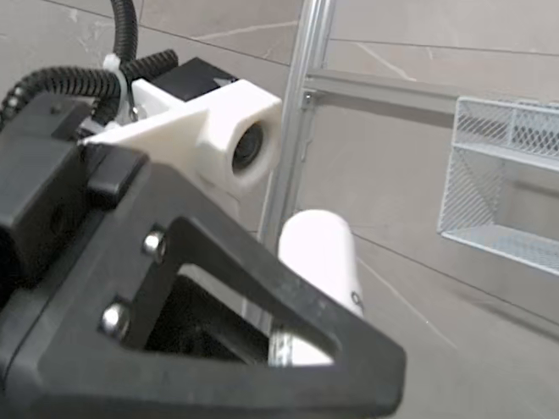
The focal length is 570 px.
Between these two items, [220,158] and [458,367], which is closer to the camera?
[220,158]

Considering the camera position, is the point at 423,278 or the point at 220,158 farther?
the point at 423,278

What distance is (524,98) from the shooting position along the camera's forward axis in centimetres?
64.9

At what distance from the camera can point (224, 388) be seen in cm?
12.0

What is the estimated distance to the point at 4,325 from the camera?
116mm

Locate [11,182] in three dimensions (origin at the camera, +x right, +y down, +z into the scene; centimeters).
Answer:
(-5.9, -0.6, 12.0)

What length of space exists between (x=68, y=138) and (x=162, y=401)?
2.53 inches

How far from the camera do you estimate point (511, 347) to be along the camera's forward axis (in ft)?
2.15

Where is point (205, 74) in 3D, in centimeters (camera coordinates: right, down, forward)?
(-3.0, -5.0, 21.8)

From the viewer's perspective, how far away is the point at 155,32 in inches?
28.84

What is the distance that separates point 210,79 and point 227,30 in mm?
625

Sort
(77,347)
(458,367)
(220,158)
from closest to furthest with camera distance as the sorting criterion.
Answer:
(77,347) → (220,158) → (458,367)

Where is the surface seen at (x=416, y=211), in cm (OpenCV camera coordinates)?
(17.1, 0.0, 75.5)

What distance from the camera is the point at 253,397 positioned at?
4.77 inches

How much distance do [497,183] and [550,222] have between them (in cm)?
6.3

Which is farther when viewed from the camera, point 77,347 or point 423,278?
point 423,278

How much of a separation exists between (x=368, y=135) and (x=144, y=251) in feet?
2.34

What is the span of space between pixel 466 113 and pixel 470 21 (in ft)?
0.60

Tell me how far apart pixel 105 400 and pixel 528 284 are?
2.008 ft

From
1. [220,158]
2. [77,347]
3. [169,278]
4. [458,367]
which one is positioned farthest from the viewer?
[458,367]

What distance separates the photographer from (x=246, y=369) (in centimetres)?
12.4

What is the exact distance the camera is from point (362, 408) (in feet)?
0.41

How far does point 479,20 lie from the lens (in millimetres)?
694
